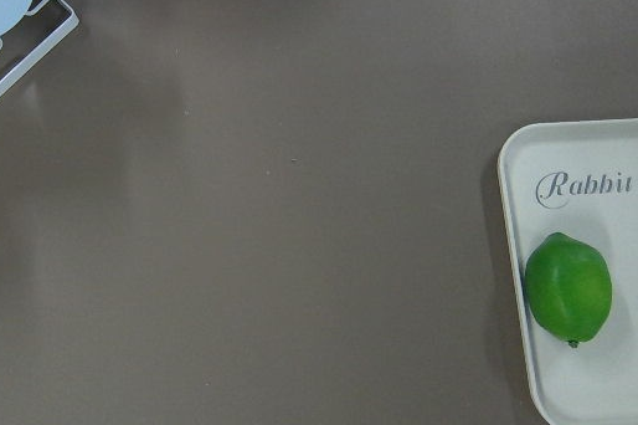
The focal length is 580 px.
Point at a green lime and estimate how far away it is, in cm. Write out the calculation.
Location: (569, 290)
Opposite edges: (545, 328), (591, 247)
Size in pixels = √((591 − 545)² + (328 − 247)²) = 93 px
True size ≈ 6.2 cm
Distance from the camera = focal length × true size ÷ size in pixels = 580 × 6.2 ÷ 93 = 38.7 cm
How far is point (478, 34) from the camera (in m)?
0.454
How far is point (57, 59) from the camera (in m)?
0.449
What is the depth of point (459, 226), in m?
0.423
